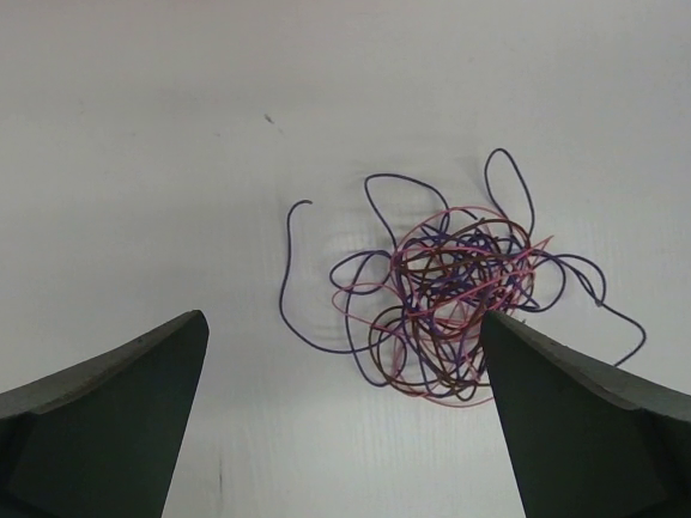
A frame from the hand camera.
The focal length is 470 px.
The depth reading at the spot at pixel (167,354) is 11.7 centimetres.
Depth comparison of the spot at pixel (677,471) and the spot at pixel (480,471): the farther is the spot at pixel (480,471).
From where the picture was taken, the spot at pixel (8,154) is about 28.4 centimetres away.
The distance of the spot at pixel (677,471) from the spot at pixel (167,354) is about 10.6 centimetres.
